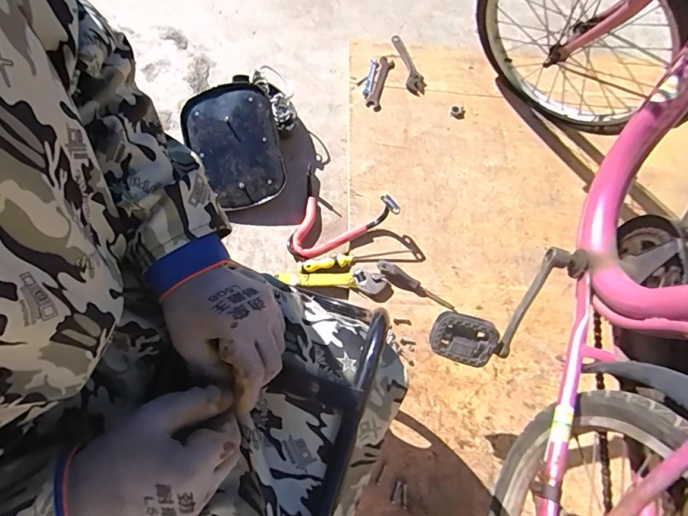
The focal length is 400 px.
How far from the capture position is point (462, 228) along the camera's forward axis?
964 millimetres

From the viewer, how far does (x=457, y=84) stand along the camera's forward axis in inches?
43.59

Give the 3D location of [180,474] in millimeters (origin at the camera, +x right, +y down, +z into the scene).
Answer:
(-114, 150, 268)

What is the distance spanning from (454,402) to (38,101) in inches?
32.13

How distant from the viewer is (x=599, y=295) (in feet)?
1.97

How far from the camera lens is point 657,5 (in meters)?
0.73

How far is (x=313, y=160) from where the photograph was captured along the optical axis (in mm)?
989

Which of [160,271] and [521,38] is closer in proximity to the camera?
[160,271]

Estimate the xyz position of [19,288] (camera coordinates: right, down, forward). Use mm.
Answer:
(-173, 16, 197)

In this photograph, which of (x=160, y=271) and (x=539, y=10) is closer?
(x=160, y=271)

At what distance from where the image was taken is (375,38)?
1124 mm

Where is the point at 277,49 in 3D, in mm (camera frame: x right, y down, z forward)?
(-184, -563, 1075)

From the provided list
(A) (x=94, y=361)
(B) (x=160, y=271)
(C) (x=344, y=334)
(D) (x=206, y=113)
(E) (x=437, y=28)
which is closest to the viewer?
(A) (x=94, y=361)

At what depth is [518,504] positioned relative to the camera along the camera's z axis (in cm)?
66.2

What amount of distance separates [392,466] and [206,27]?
1163mm

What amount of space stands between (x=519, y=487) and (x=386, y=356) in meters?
0.41

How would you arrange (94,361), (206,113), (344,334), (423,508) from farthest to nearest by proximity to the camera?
(206,113), (423,508), (344,334), (94,361)

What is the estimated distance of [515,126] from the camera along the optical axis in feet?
3.57

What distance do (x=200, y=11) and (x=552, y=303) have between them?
1.18 meters

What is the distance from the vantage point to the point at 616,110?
37.91 inches

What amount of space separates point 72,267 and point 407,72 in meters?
1.03

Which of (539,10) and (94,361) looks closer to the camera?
(94,361)

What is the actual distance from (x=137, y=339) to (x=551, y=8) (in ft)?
3.46
